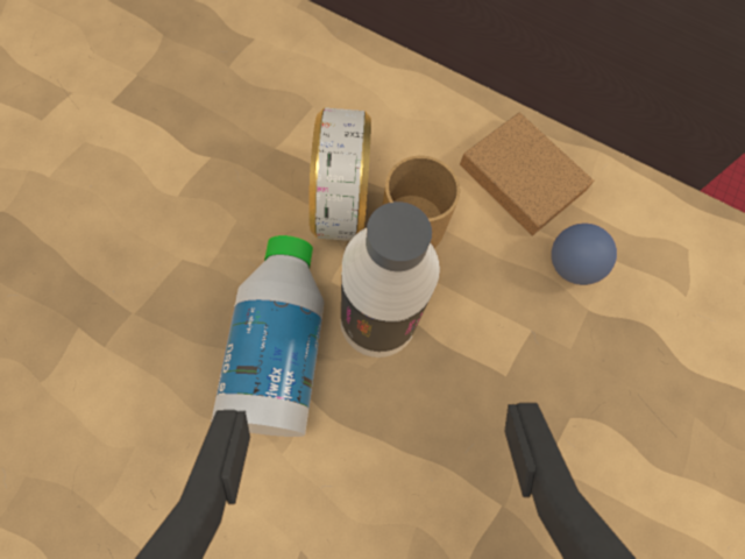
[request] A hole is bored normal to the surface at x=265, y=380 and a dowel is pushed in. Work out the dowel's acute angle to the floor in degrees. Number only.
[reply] 83
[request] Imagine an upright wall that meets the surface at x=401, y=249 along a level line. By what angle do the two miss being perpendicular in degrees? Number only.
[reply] 0
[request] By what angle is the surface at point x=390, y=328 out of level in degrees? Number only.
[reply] 90
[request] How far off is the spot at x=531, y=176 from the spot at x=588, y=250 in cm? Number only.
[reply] 8
